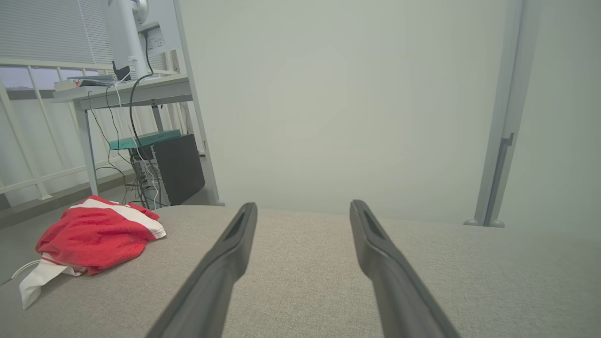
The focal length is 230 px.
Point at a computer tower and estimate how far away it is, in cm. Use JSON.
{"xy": [170, 161], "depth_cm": 156.8}
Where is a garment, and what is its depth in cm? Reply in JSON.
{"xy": [103, 231], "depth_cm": 39.2}
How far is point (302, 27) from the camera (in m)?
0.66
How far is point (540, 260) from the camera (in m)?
0.32
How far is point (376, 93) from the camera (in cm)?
65.8
